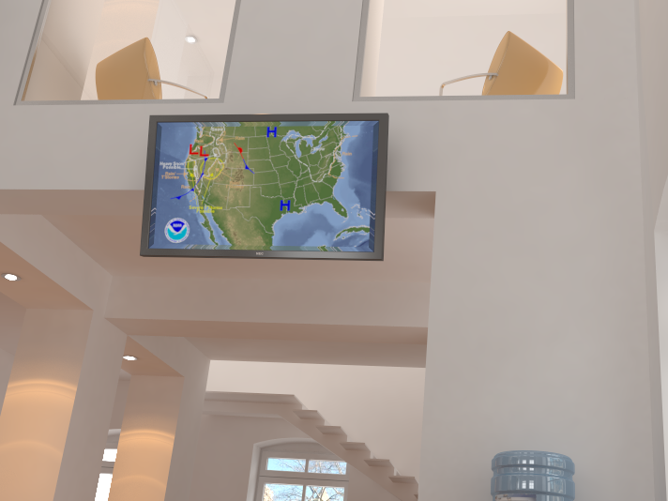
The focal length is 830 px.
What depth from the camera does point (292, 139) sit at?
4708 mm

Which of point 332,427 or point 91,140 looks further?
point 332,427

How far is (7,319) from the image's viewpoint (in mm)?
9309

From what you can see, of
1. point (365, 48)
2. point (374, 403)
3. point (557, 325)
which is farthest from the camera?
point (374, 403)

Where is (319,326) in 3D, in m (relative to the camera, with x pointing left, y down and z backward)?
(0.12, 0.65, -7.16)

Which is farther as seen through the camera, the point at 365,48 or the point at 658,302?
the point at 365,48

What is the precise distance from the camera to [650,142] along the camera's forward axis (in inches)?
165

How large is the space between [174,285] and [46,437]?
1.65 metres

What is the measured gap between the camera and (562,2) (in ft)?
16.6

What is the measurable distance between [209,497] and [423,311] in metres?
5.13

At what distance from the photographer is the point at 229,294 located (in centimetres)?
739

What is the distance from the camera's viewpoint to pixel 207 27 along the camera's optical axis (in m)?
5.47

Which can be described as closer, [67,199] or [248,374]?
[67,199]

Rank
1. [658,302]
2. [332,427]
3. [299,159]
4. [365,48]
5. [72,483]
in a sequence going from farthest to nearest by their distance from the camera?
[332,427] → [72,483] → [365,48] → [299,159] → [658,302]

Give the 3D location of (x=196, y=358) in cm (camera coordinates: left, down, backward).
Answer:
(158, 126, -970)

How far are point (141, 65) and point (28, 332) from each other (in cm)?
306

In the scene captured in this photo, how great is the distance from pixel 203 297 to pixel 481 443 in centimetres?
390

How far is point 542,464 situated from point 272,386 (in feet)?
25.7

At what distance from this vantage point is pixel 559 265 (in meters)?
4.35

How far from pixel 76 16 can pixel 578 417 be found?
4.13 m

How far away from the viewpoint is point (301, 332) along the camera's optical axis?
7393 mm

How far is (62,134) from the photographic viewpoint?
209 inches

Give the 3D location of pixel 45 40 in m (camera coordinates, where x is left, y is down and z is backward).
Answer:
(1.90, -1.38, -5.68)
